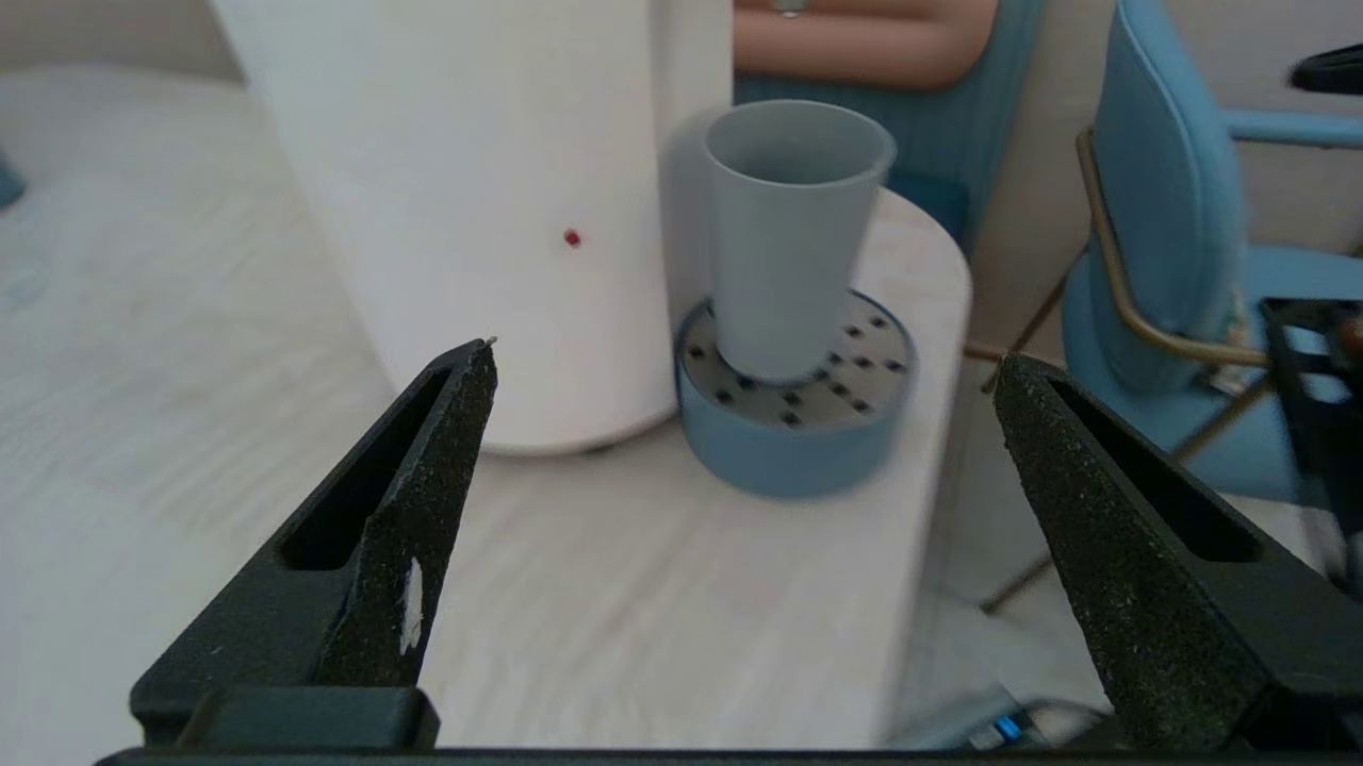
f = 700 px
closest between the round perforated drip tray seen at (x=793, y=409) and the grey-blue cup seen at (x=790, y=235)	The grey-blue cup
the grey-blue cup seen at (x=790, y=235) measured width	2.6 in
the blue chair seen at (x=1161, y=233) observed depth	25.1 in
the grey-blue cup seen at (x=790, y=235) major axis length	5.0 in
